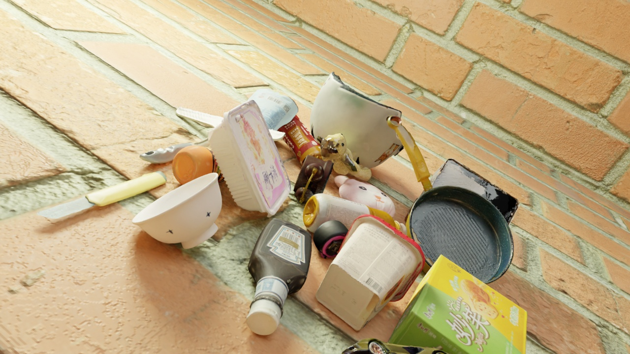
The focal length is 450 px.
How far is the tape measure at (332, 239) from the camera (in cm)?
70.4
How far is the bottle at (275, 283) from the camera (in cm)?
58.7
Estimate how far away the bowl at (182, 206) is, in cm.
57.2
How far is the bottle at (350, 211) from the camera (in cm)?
77.8
